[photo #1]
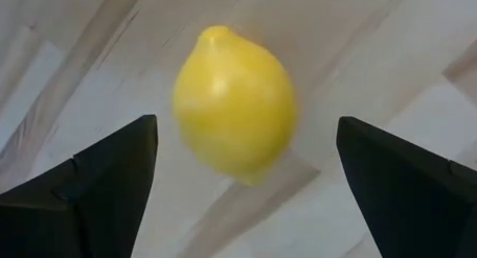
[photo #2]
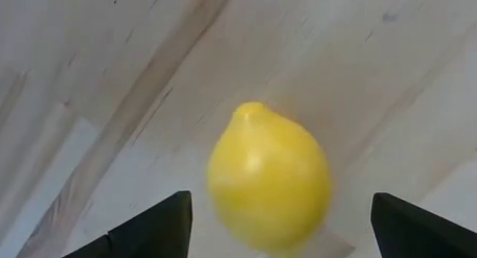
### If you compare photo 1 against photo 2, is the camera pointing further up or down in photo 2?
up

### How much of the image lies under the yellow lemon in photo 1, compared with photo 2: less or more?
more

